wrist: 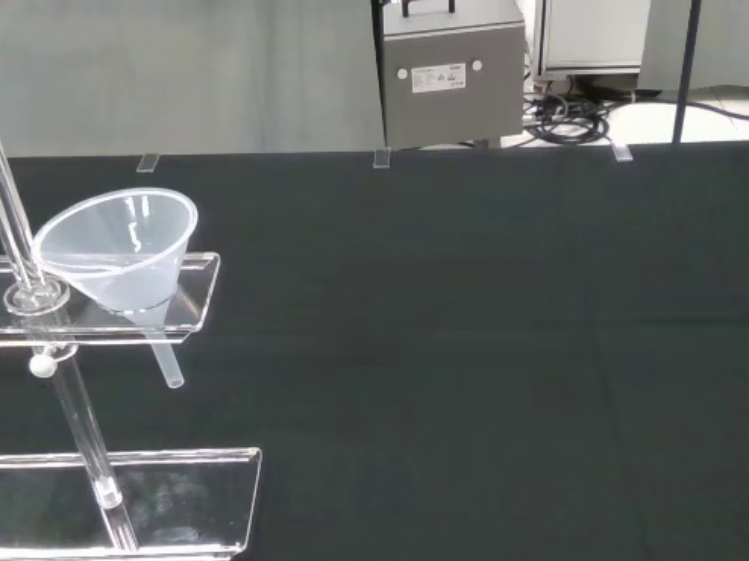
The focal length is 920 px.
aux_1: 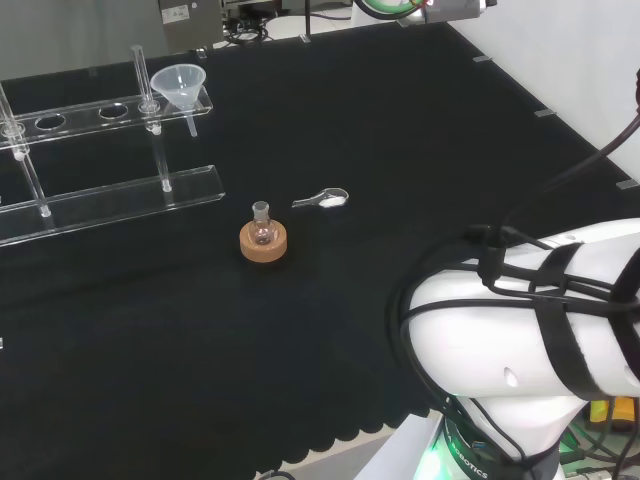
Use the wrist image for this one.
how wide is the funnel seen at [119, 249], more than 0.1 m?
no
